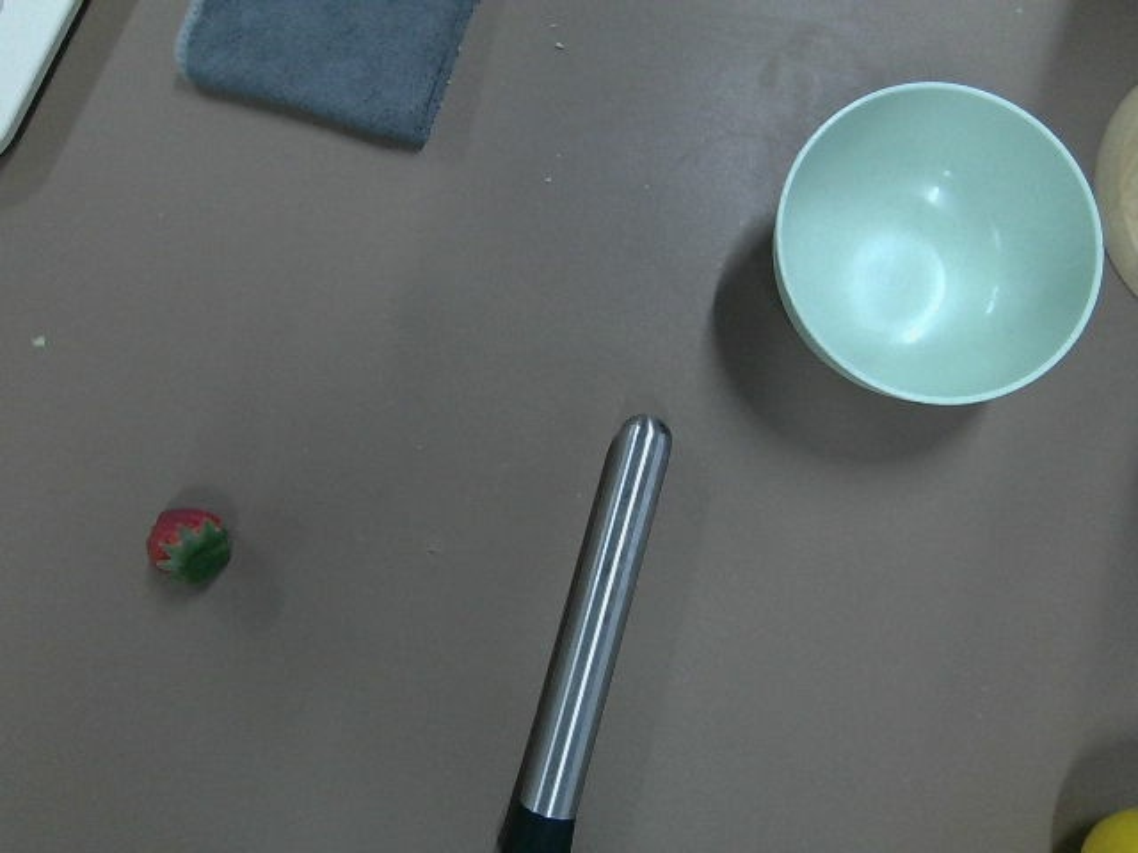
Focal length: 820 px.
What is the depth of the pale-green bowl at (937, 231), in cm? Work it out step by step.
Physical span ≈ 13.2 cm
Opposite edges: (937, 84), (937, 402)
Span in the image = 402 - 84 = 318 px
Depth = focal length · physical span / span in the image = 820 · 13.2 / 318 = 34.0 cm
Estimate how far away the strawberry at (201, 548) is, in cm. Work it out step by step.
Physical span ≈ 3.4 cm
Opposite edges: (154, 527), (228, 561)
Span in the image = √((228 - 154)² + (561 - 527)²) = 81 px
Depth = focal length · physical span / span in the image = 820 · 3.4 / 81 = 34.4 cm
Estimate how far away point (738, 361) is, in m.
0.381
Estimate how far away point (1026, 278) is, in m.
0.356
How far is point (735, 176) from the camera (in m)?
0.390
